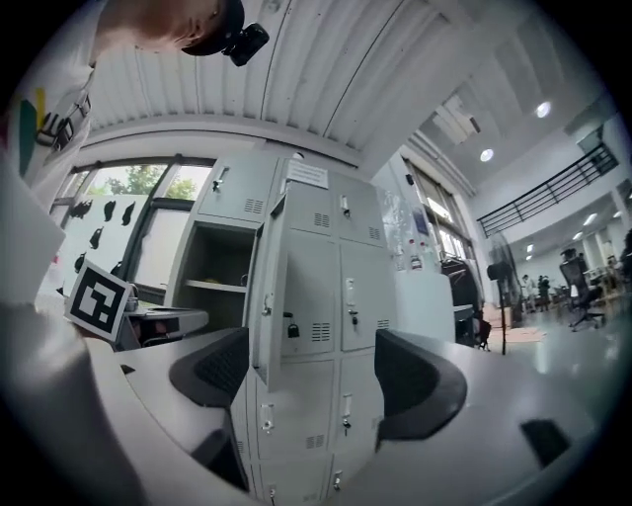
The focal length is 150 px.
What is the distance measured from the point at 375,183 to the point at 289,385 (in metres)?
2.08

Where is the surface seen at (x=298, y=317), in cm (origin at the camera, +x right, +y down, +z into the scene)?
(-4.2, 20.3, 47.5)

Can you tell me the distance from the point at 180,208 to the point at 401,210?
1868mm

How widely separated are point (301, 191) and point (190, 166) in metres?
1.68

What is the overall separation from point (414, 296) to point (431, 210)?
2860mm

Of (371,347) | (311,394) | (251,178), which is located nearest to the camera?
(311,394)

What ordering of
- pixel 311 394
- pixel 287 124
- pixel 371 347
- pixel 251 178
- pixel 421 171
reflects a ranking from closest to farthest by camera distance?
1. pixel 311 394
2. pixel 371 347
3. pixel 251 178
4. pixel 287 124
5. pixel 421 171

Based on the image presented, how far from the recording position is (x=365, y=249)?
0.67 m

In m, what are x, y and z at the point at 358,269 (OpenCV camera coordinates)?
(0.204, 0.053, 0.618)

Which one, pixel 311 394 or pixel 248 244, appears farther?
pixel 248 244

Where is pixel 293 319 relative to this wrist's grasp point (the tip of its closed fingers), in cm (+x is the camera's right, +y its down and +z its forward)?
(-5.1, 15.4, 36.2)

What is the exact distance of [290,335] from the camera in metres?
0.44

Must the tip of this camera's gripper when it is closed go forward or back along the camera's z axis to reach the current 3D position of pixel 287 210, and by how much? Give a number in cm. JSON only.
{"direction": "forward", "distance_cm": 21.2}

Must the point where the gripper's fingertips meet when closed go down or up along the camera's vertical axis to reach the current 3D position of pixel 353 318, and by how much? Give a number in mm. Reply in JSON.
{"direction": "down", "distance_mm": 182}

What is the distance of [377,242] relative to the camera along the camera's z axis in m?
0.71

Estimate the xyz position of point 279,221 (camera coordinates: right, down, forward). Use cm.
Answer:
(-8.1, -9.1, 37.6)

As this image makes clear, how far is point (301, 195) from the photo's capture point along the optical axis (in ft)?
2.13

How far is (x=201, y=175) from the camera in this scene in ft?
4.29

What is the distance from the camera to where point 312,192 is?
677mm

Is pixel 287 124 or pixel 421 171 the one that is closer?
pixel 287 124

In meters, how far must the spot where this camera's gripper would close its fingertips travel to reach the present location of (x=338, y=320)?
0.46

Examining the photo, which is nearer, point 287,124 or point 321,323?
point 321,323

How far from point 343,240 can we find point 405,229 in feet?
1.83

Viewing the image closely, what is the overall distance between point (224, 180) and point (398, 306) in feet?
3.20

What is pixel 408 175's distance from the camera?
204.6cm

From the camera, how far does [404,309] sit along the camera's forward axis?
2.022 ft

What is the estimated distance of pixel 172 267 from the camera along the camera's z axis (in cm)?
39.1
